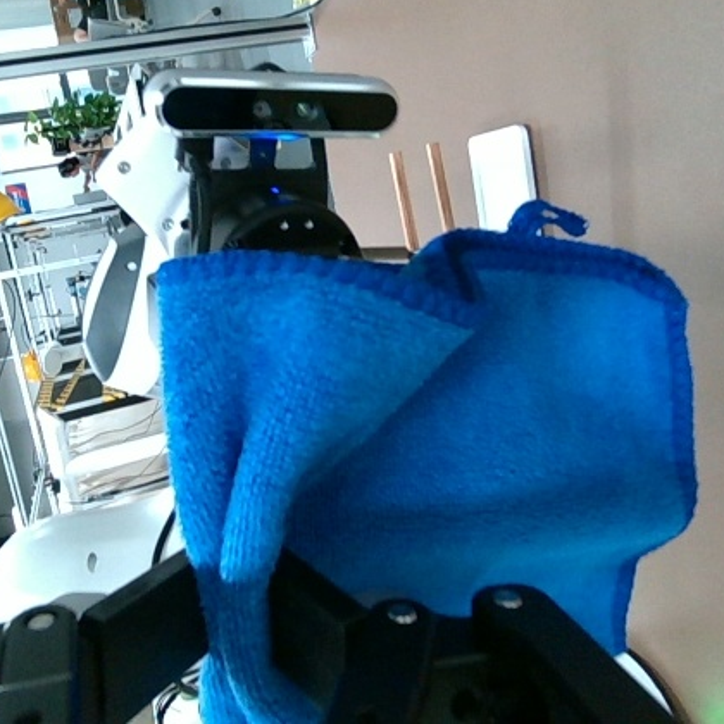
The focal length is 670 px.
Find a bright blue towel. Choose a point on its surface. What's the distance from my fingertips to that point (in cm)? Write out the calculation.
Where the fingertips would meet: at (239, 555), depth ≈ 16.4 cm
Bright blue towel: at (461, 421), depth ≈ 14.3 cm
Ahead = object depth - fingertip depth = 14.3 - 16.4 = -2.1 cm
Right of the fingertips ≈ 4.9 cm
Down from the fingertips ≈ -3.6 cm
Straight-line distance = √(ahead² + right² + down²) = √((-2.1)² + 4.9² + (-3.6)²) = 6.4 cm
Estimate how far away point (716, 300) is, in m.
0.575
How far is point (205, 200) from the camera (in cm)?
29.3
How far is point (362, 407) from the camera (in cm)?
13.5
